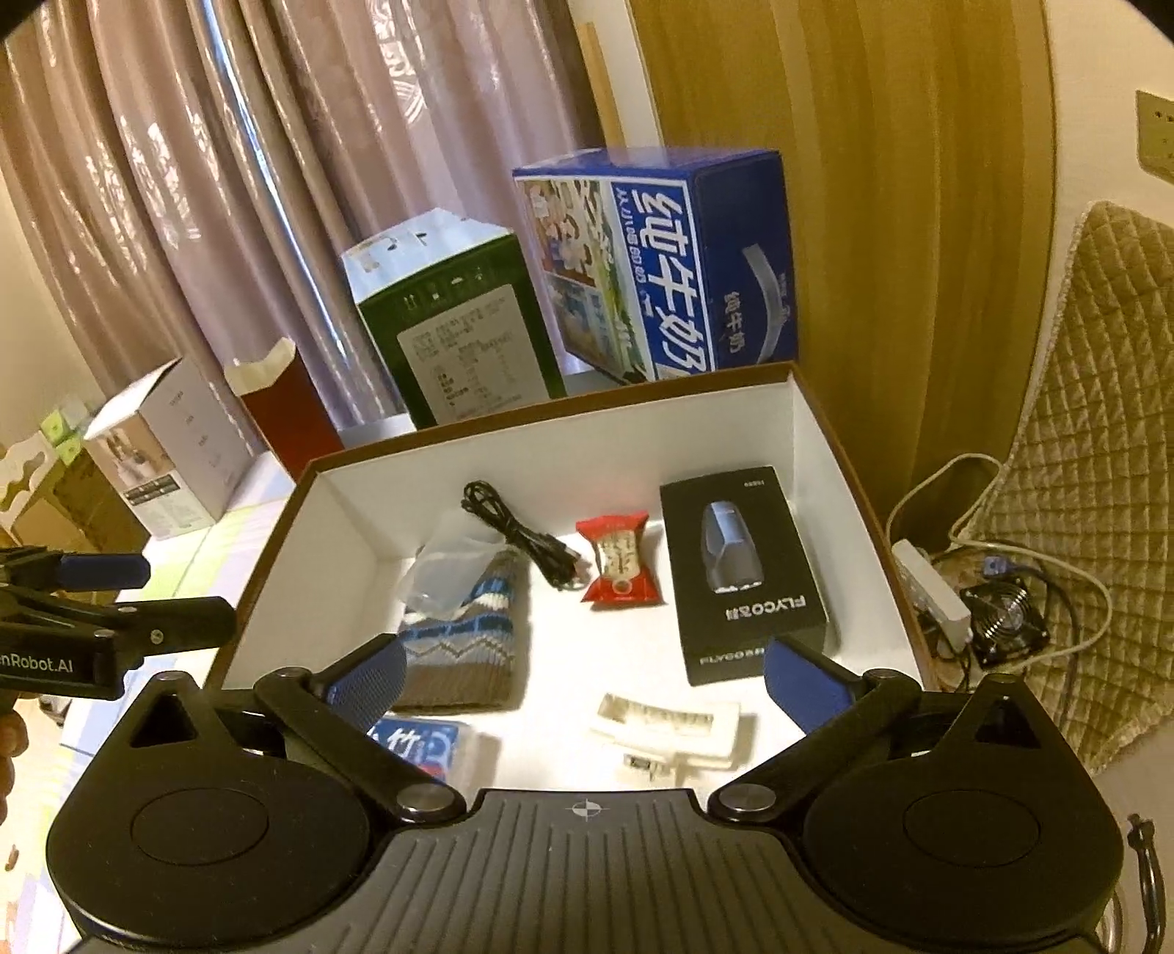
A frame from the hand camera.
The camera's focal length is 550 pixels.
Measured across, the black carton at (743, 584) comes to 78 millimetres.
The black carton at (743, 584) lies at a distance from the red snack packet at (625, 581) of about 84 millimetres.
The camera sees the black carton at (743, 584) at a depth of 292 millimetres.
